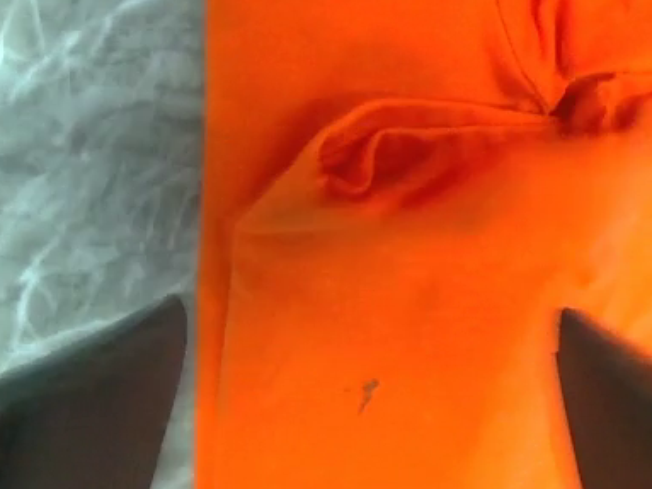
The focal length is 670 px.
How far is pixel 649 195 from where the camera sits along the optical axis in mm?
227

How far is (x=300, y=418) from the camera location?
0.21 m

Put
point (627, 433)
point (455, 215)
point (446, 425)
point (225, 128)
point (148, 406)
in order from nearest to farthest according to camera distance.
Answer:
point (627, 433), point (148, 406), point (225, 128), point (455, 215), point (446, 425)

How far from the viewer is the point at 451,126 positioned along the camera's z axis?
0.19 meters

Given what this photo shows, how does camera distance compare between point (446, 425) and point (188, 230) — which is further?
point (446, 425)

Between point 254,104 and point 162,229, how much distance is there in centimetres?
4.2

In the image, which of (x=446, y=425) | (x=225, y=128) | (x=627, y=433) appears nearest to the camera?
(x=627, y=433)

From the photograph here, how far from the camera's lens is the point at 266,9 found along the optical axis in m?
0.16

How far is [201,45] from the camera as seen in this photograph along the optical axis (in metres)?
0.17

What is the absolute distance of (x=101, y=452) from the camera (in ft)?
0.37

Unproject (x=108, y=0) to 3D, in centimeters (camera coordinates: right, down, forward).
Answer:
(-4.9, -5.5, 15.4)

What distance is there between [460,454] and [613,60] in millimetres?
149

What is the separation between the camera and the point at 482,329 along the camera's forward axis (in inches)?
8.78

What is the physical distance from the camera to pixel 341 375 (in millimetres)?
210

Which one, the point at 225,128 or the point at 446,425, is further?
the point at 446,425

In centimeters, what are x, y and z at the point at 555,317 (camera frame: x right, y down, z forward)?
(8.3, 2.6, 23.2)

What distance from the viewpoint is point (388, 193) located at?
0.625 ft

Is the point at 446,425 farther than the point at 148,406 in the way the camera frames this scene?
Yes

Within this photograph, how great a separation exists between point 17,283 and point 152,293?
3.3 cm

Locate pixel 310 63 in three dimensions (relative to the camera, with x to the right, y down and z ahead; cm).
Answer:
(-0.4, -4.6, 17.2)

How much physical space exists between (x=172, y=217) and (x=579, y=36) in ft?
0.43

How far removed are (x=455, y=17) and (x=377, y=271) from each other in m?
0.08

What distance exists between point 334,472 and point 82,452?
0.437 feet
